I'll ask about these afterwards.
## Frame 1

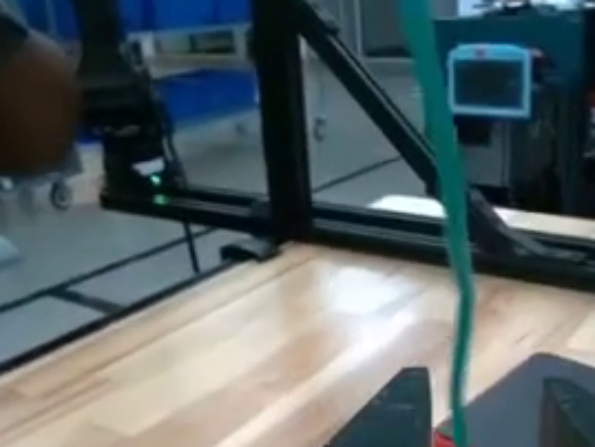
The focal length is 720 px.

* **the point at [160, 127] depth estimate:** 33 inches
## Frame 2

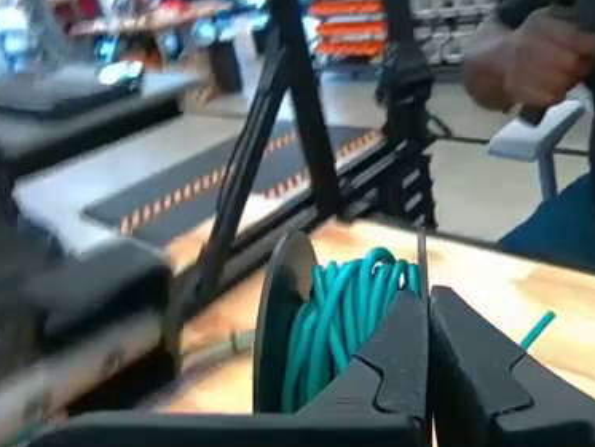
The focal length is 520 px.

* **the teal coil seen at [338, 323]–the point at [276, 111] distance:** 22 inches
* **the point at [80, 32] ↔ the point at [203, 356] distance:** 189 inches
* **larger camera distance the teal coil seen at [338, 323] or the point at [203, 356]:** the point at [203, 356]
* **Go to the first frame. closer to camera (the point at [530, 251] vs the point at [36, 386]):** the point at [36, 386]
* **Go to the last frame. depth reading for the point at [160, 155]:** 130 inches
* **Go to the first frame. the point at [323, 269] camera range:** 25 inches
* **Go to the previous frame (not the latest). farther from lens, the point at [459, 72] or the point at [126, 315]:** the point at [459, 72]
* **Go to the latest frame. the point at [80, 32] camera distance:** 184 inches
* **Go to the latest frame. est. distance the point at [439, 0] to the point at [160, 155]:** 78 inches
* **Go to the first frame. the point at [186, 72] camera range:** 160 inches
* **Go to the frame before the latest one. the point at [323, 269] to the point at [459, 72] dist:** 75 inches
